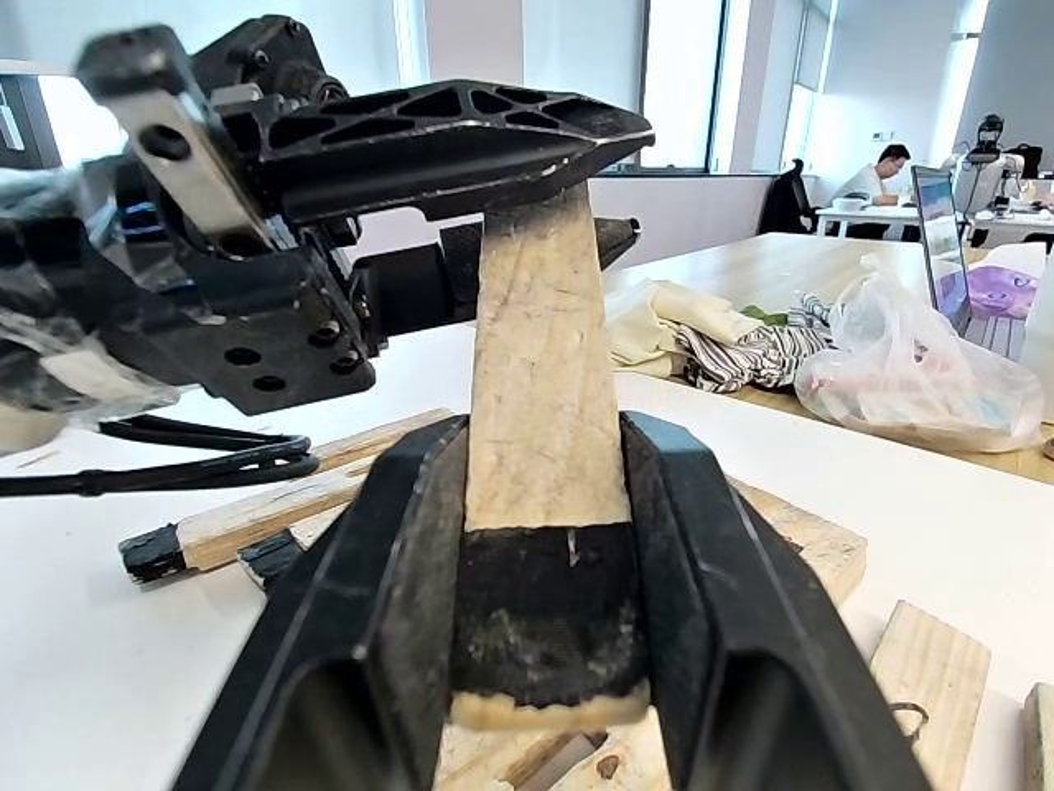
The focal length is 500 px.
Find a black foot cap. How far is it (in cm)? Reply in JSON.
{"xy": [549, 607], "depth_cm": 7.8}
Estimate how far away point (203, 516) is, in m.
0.29
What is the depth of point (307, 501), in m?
0.30
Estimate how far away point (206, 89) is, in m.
0.12
